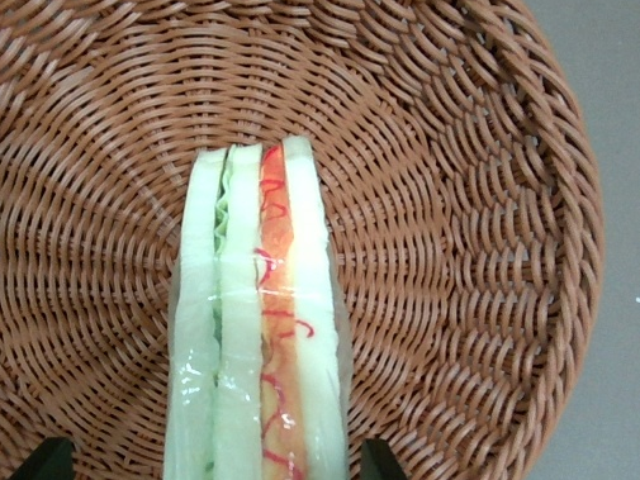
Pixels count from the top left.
Give the sideways, vertical and forward/back distances from the fingertips to the sandwich @ (254, 397). Measure in cm. Use signs: + is right and down and forward. (+1.1, -2.7, -2.3)
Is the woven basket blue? No, it's brown.
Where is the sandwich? The sandwich is in the wicker basket.
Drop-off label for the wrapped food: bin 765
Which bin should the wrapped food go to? Bin 765
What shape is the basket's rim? Round
